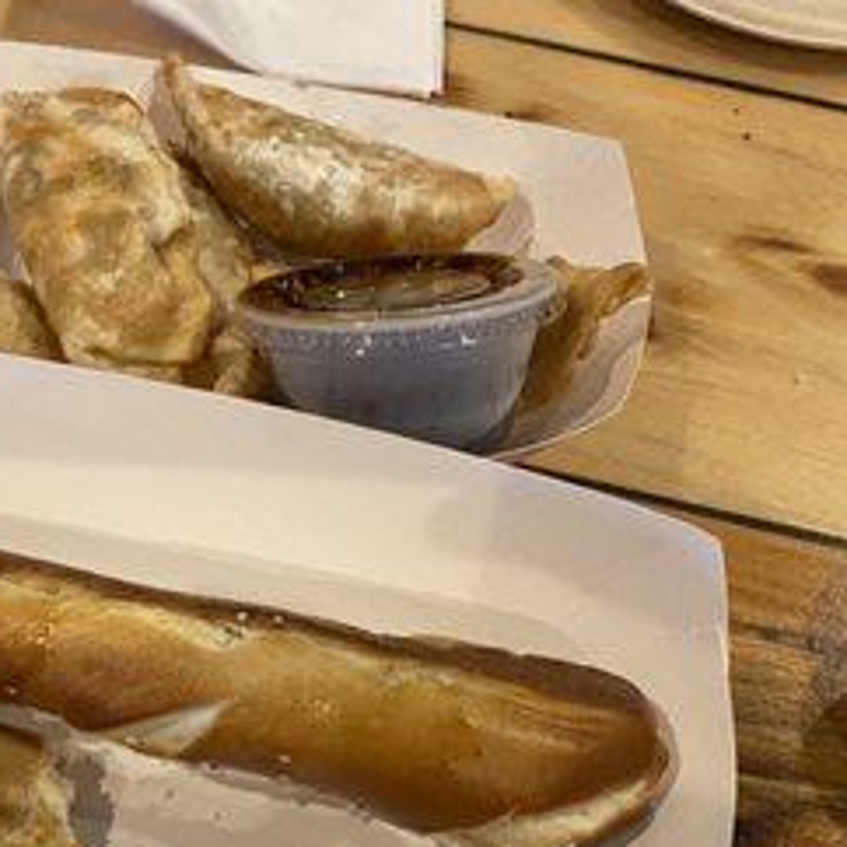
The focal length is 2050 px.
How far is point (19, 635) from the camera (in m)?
0.40
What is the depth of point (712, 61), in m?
0.51
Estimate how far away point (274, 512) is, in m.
0.43
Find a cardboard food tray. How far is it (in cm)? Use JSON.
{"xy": [187, 831], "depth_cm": 42.4}
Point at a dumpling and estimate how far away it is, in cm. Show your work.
Position in the image: (327, 180)
Edges: (183, 131), (481, 229)
Size in pixels = √((481 - 183)² + (229 - 131)²) = 314 px
Actual size ≈ 7.1 cm
Distance = focal length × actual size / size in pixels = 2050 × 7.1 / 314 = 46.4 cm
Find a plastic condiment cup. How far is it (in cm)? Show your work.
Position in the image: (404, 341)
Edges: (246, 330), (533, 341)
Size in pixels = √((533 - 246)² + (341 - 330)²) = 287 px
Actual size ≈ 5.9 cm
Distance = focal length × actual size / size in pixels = 2050 × 5.9 / 287 = 42.1 cm
